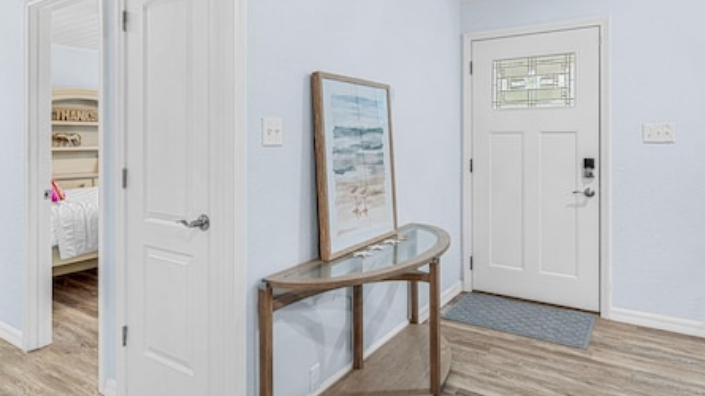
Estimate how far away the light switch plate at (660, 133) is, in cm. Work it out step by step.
Edges: (641, 133), (675, 133)
Physical span: about 21.8 cm
Span in the image = 675 - 641 = 34 px
Focal length: about 480 px
Distance = focal length * physical span / span in the image = 480 * 21.8 / 34 = 307.8 cm
